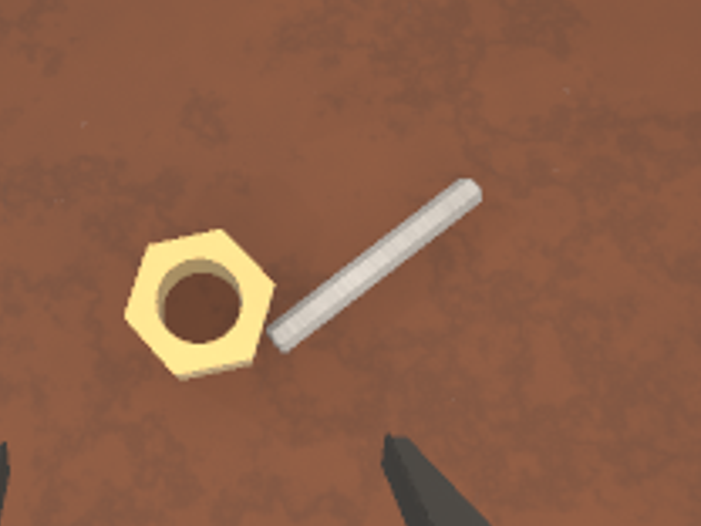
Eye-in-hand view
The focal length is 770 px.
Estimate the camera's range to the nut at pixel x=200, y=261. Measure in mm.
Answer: roughly 225 millimeters
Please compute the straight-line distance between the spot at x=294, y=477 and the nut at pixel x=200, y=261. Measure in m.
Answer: roughly 0.069 meters
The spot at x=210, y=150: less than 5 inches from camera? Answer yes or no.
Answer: no
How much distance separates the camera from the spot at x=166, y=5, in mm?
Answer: roughly 260 millimeters
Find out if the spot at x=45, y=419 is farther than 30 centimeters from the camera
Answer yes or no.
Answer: no
